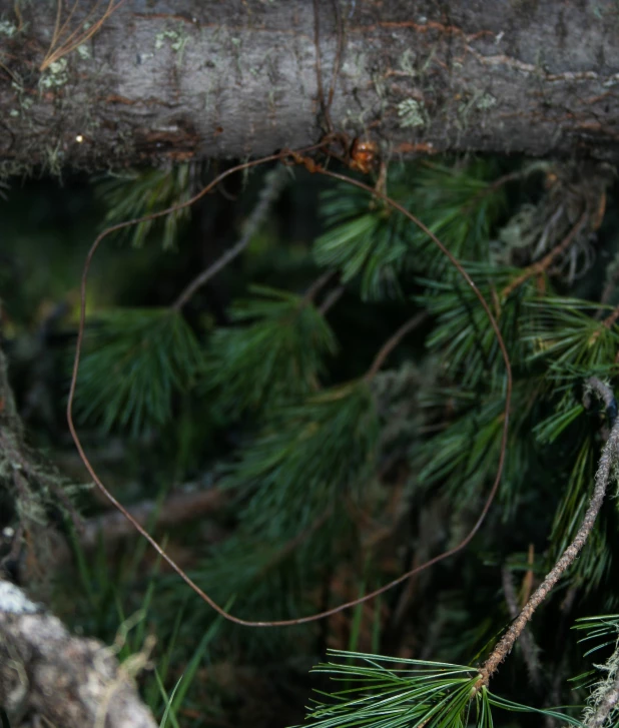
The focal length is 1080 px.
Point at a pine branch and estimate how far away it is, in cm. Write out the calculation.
Position in the image: (246, 236)
Endpoints: (179, 309), (287, 171)
Size in the image = √((287 - 179)² + (309 - 171)²) = 175 px
Actual size ≈ 12.1 cm
Distance = focal length × actual size / size in the image = 1080 × 12.1 / 175 = 74.7 cm
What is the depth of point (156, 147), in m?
0.58
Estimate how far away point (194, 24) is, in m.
0.56
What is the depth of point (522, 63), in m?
0.59
